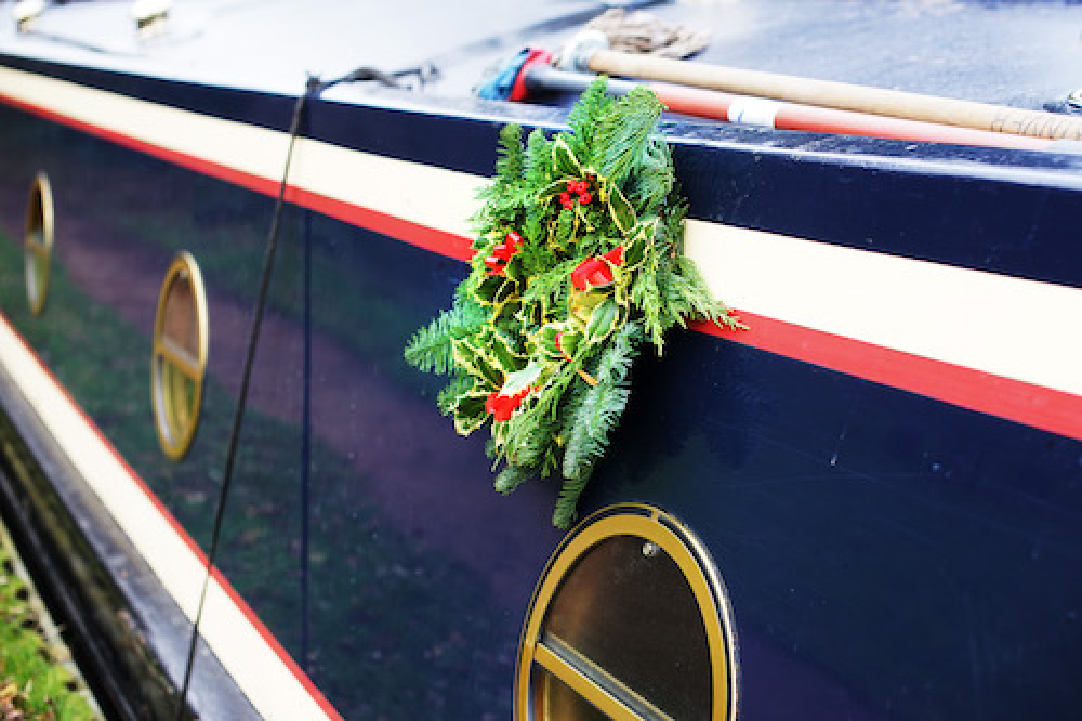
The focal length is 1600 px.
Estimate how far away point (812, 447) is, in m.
1.619
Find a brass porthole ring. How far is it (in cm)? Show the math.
Location: (628, 626)
Edges: (518, 719), (710, 557)
Size in the image = √((710 − 518)² + (719 − 557)²) = 251 px
True size ≈ 28.9 cm
Depth = focal length × true size / size in the image = 1600 × 28.9 / 251 = 184.2 cm
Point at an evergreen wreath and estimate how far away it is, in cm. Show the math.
Location: (565, 291)
Edges: (500, 490), (635, 92)
Size in the image = √((635 − 500)² + (490 − 92)²) = 420 px
True size ≈ 46.5 cm
Depth = focal length × true size / size in the image = 1600 × 46.5 / 420 = 177.1 cm
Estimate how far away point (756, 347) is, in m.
1.677
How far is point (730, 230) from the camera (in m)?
1.698
